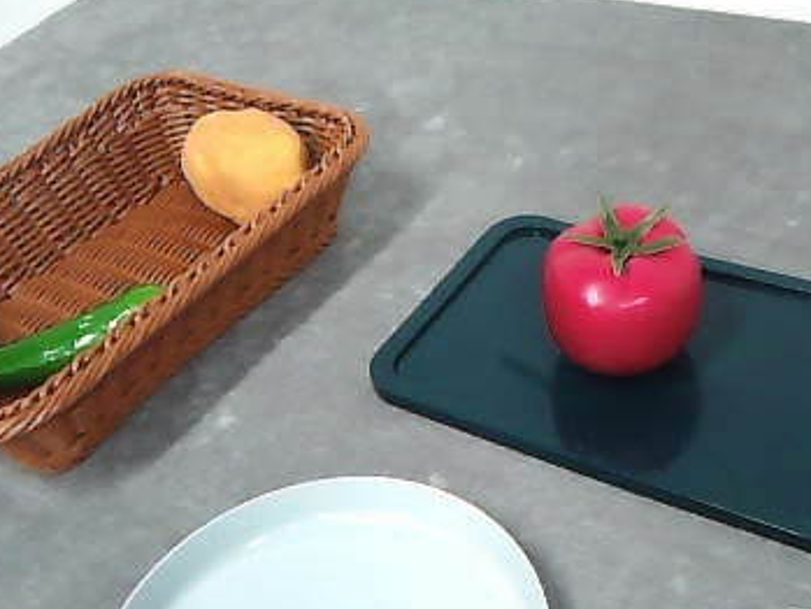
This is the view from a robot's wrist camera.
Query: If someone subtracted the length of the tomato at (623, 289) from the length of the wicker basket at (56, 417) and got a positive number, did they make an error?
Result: no
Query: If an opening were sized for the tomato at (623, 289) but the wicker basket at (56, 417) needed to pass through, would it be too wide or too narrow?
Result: too narrow
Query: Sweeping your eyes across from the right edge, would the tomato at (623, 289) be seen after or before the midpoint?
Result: before
